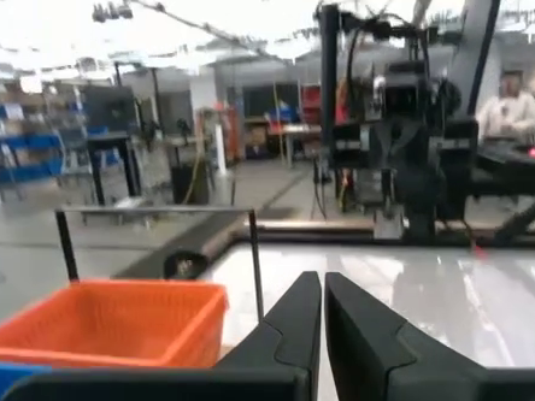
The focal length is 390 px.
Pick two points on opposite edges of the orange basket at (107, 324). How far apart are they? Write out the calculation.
True size ≈ 16.4 cm
Edges: (4, 323), (222, 323)
Size in the image = 222 − 4 = 218 px
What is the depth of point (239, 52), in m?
4.278
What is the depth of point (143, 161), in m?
4.107
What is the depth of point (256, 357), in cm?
6.1
